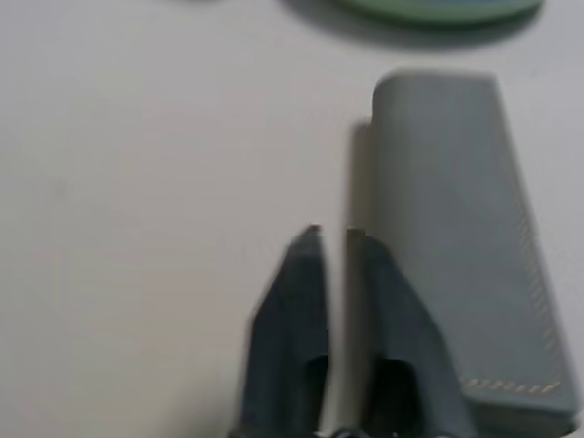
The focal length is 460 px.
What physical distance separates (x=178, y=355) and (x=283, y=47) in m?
0.199

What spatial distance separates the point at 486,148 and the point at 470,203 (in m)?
0.031

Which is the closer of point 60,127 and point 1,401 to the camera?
point 1,401

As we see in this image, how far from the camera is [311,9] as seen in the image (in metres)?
0.313

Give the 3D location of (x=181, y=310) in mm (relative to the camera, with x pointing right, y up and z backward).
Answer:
(-41, -34, -170)

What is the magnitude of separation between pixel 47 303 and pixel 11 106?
0.433 feet

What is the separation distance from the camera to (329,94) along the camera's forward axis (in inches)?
9.83

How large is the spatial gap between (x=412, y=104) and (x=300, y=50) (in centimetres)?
10.3

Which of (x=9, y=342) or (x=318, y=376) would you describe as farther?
(x=9, y=342)

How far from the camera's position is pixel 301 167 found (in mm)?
215

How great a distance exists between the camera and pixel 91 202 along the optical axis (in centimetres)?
20.3

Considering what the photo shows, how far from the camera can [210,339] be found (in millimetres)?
163

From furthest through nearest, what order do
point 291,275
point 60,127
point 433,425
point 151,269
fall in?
point 60,127 → point 151,269 → point 291,275 → point 433,425

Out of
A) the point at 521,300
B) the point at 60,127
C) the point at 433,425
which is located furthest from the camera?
the point at 60,127

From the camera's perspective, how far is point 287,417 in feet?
0.238

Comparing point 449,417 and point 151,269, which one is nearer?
point 449,417

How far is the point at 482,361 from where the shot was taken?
0.415ft

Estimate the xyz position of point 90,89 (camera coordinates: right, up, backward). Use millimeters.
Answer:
(-112, 72, -256)

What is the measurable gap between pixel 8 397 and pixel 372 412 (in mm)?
129

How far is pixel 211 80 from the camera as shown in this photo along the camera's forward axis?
0.260 meters

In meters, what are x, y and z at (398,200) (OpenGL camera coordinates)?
(0.039, 0.007, -0.170)

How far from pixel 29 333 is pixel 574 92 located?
28.6 cm

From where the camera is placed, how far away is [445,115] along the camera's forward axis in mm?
197
